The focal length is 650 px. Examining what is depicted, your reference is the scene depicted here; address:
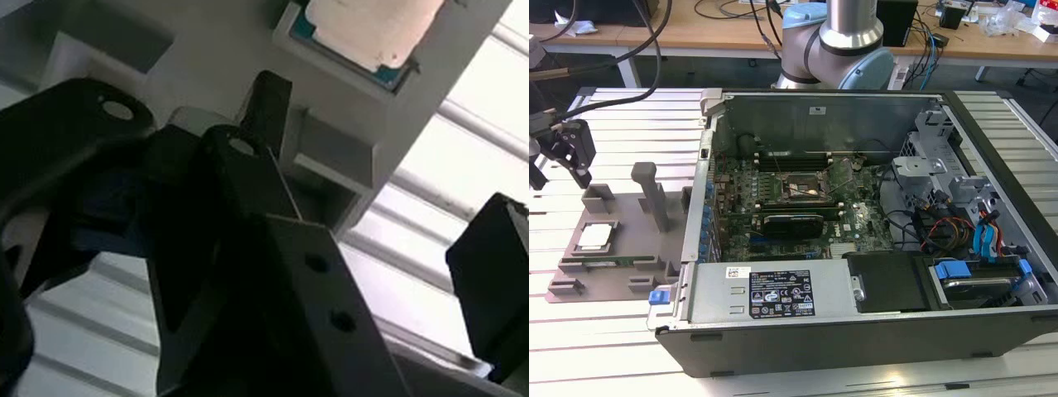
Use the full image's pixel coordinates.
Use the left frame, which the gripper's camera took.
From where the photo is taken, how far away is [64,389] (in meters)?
0.39

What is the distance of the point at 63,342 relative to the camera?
369 mm

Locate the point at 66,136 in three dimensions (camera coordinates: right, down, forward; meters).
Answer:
(-0.028, -0.009, 0.097)

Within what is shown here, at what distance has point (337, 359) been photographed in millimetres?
71

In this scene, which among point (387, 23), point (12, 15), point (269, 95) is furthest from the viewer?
point (12, 15)

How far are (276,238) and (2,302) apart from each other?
0.03m

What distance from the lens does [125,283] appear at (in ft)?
1.13

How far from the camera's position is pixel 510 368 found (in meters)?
0.12

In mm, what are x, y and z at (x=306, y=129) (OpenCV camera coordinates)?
(17, -28, 261)

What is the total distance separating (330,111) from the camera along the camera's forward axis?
0.893 feet

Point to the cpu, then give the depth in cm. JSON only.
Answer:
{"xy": [375, 0], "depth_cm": 23.2}

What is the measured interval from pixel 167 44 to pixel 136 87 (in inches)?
1.02

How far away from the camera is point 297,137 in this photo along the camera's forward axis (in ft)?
0.92

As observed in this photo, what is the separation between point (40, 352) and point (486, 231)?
30.0 centimetres

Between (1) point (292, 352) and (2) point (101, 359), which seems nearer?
(1) point (292, 352)

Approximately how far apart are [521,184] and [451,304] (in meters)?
0.08

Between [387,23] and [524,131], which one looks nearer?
[387,23]

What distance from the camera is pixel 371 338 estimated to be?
7.7 cm
